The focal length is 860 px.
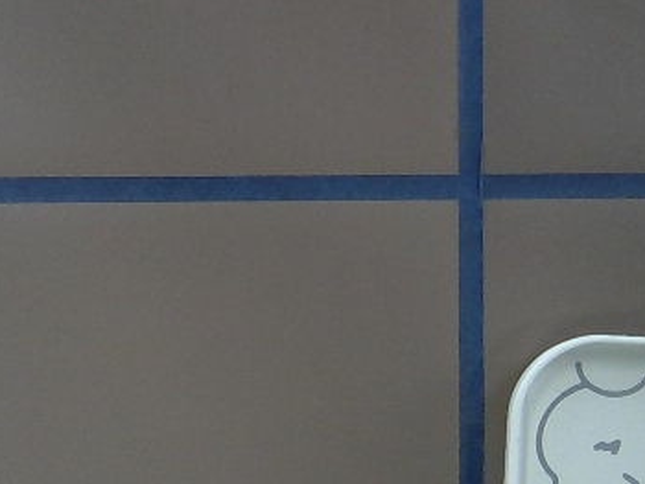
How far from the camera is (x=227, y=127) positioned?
33.9 cm

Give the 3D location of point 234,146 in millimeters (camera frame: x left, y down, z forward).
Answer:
(34, -37, 339)

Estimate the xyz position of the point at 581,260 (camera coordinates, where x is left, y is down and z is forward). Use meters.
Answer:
(-0.103, 0.008, 0.351)

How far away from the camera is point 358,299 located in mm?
341

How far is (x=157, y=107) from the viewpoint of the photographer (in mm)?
337

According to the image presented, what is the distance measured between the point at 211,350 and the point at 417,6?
0.158 meters

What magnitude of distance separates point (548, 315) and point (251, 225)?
0.123m

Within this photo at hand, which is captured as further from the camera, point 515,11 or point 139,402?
point 515,11

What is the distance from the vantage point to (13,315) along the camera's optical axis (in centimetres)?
32.5

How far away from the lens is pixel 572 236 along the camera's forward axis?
0.351 m

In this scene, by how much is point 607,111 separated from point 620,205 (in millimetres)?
38

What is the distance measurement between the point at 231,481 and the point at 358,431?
0.054 m

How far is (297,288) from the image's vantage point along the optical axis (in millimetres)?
338

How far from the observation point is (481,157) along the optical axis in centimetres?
35.0

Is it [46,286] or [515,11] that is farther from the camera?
[515,11]

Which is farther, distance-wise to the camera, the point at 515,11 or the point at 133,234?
the point at 515,11

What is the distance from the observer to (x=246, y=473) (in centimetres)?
33.1

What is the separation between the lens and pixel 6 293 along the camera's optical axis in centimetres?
32.6

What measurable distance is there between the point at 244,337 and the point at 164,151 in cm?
7.9

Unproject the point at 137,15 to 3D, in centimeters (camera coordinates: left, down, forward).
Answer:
(7.2, -8.8, 33.8)

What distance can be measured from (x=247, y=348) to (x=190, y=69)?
0.112 metres
